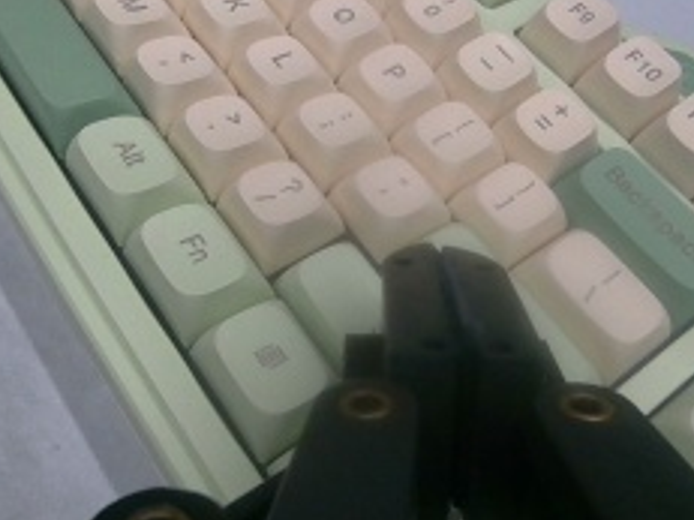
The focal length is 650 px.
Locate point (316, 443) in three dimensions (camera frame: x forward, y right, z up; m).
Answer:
(0.064, -0.003, -0.018)

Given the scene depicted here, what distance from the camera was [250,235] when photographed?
0.12m

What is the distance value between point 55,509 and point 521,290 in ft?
0.29

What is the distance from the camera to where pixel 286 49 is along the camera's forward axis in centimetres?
13.7

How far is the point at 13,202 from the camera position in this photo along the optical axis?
122 mm

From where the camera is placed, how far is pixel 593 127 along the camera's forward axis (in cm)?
13.1

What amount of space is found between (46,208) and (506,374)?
0.09 meters

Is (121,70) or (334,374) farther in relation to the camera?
(121,70)

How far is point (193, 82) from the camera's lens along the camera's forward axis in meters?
0.13

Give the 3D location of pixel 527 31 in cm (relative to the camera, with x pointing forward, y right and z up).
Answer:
(15.0, 4.2, 5.3)

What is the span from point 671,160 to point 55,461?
0.13 m

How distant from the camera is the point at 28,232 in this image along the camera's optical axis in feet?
0.39

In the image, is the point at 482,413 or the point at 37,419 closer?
the point at 482,413

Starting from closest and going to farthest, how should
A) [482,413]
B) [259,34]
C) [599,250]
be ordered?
[482,413] < [599,250] < [259,34]

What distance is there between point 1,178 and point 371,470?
0.10 metres

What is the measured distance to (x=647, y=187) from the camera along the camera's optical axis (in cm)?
12.4

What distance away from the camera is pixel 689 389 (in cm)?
11.0

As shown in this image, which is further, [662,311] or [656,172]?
[656,172]

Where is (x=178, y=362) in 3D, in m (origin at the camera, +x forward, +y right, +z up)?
(0.107, -0.027, -0.017)

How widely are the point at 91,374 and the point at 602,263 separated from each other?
0.321ft

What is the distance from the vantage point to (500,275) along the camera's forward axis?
90 mm

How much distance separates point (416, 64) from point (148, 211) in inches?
2.49

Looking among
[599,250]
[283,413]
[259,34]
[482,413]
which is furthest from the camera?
[259,34]
